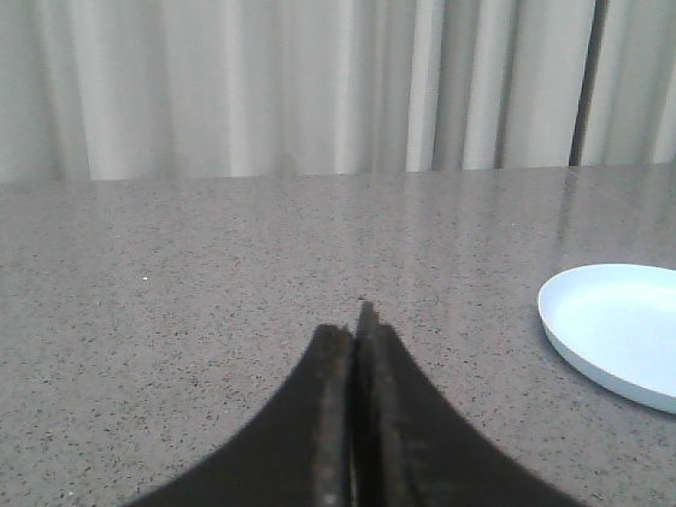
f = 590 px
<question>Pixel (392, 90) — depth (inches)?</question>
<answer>31 in</answer>
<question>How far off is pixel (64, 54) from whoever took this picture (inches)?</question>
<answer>28 in</answer>
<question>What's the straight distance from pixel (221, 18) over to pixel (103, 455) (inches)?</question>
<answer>21 in</answer>
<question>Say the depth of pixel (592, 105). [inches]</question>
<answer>32 in</answer>
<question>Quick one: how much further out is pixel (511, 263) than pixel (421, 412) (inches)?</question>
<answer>19 in</answer>
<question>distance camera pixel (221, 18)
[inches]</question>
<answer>28 in</answer>
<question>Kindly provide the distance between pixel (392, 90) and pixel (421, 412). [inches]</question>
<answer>29 in</answer>
